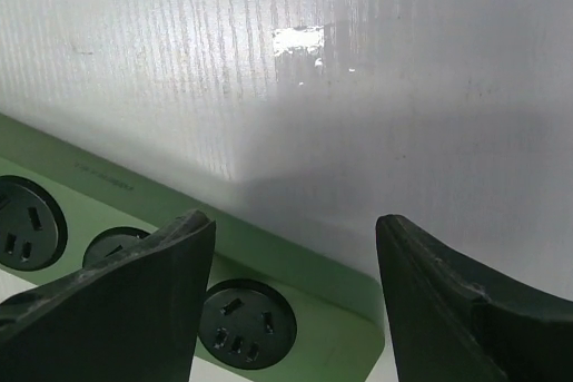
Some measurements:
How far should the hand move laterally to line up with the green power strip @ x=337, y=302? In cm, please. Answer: 1.6 centimetres to the right.
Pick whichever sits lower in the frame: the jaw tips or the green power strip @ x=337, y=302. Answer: The green power strip @ x=337, y=302.
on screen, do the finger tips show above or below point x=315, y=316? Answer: Above.
